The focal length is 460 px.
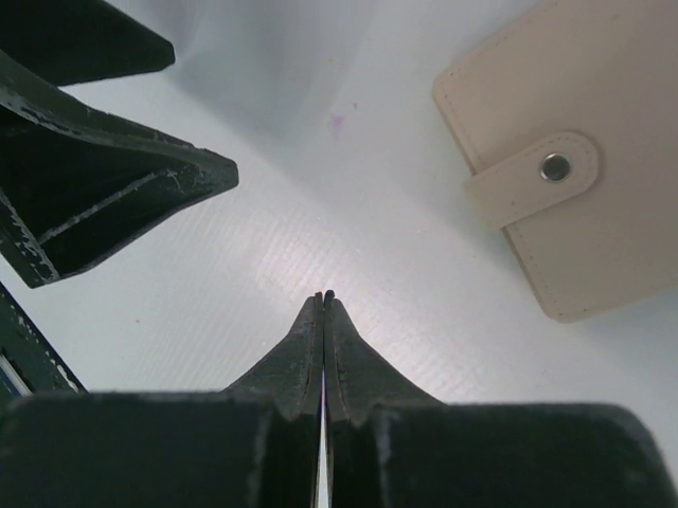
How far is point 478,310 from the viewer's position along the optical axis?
19.3 centimetres

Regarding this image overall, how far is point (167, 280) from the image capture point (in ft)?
0.88

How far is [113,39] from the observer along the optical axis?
213 millimetres

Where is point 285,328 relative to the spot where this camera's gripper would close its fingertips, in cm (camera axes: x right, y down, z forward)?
(-2.3, 2.2, 8.7)

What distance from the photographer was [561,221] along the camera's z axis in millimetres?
160

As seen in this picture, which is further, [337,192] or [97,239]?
[337,192]

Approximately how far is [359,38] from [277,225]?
94mm

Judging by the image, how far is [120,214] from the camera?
0.551 ft

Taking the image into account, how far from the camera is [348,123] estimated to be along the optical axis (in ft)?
0.67

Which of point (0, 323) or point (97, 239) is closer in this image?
point (97, 239)

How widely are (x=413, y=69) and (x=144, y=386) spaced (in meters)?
0.25

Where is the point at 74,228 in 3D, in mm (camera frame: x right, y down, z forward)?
(-93, -9, 157)

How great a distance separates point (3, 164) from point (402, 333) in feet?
0.53

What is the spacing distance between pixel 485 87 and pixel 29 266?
0.17 m

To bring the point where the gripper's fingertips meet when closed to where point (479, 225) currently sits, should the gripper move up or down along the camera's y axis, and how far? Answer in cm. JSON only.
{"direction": "up", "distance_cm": 2.8}

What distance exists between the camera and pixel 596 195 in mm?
155

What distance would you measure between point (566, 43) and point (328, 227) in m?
0.12

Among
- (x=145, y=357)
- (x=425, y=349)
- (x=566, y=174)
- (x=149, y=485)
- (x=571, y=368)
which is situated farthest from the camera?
(x=145, y=357)

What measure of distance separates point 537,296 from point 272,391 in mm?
125

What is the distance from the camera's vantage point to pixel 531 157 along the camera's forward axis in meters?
0.16

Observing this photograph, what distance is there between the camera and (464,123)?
6.74 inches

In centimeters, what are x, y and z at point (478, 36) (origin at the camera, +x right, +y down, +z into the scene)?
(5.4, -8.4, 17.7)

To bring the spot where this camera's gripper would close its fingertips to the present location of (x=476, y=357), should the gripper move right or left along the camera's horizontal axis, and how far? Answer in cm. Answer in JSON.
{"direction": "right", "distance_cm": 6.3}

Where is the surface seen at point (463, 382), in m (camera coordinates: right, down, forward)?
(0.054, 0.056, 0.200)

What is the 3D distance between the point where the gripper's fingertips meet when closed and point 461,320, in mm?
75

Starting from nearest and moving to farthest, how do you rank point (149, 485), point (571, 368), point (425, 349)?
point (149, 485), point (571, 368), point (425, 349)

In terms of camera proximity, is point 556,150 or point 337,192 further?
point 337,192
